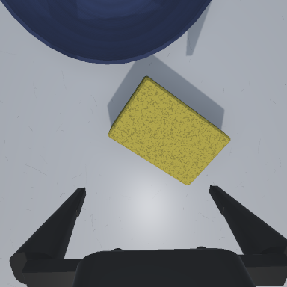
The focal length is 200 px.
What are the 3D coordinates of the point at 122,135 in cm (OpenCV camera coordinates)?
(-2.2, -0.8, 20.7)

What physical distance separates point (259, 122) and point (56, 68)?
0.229 meters

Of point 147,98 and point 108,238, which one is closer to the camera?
point 147,98

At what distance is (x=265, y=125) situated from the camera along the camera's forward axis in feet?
0.778

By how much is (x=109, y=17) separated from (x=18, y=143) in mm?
172

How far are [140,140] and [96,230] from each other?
16.2 cm

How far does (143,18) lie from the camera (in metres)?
0.184

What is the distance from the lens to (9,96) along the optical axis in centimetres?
21.7

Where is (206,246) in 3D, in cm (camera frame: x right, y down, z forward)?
(9.3, 15.3, 30.6)

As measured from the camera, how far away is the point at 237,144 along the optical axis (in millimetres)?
245

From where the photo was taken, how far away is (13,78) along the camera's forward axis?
0.689 ft

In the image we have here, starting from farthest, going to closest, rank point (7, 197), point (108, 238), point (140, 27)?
point (108, 238), point (7, 197), point (140, 27)

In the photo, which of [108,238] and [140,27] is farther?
[108,238]

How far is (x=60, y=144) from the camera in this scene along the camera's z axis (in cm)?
23.9

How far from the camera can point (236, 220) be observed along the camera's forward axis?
0.114 m

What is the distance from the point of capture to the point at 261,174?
0.261m

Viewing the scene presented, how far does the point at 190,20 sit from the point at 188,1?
0.072 ft
